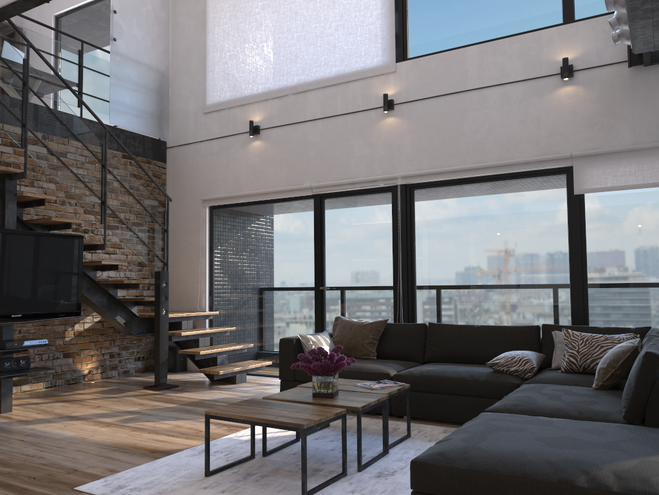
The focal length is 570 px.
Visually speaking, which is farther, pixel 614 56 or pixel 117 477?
pixel 614 56

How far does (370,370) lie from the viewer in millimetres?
4524

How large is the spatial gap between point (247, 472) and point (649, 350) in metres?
2.17

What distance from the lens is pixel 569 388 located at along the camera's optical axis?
3473 millimetres

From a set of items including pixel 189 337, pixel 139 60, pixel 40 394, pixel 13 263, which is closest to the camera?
pixel 13 263

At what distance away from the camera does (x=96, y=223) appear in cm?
652

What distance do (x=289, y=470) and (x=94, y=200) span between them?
11.3 ft

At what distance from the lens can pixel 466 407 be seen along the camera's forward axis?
13.4 feet

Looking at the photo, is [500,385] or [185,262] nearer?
[500,385]

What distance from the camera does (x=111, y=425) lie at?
426cm

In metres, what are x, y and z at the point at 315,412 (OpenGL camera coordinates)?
(-0.07, -0.82, -2.99)

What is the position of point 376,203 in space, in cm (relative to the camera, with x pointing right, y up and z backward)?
(49, 55, -599)

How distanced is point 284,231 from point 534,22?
3.30 m

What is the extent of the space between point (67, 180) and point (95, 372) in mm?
2390

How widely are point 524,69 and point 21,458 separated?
4971 mm

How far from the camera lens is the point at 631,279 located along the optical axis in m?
4.76

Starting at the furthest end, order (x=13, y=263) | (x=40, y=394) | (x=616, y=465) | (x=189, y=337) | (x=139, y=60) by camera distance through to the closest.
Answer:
(x=139, y=60) → (x=189, y=337) → (x=40, y=394) → (x=13, y=263) → (x=616, y=465)

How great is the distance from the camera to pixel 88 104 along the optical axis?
6.60 metres

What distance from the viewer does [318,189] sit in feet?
20.5

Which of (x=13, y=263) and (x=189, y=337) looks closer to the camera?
(x=13, y=263)

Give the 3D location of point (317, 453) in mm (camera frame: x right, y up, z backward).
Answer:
(-72, -1195, -3463)

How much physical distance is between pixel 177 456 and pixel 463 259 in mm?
3235

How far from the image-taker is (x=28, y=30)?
6003 mm
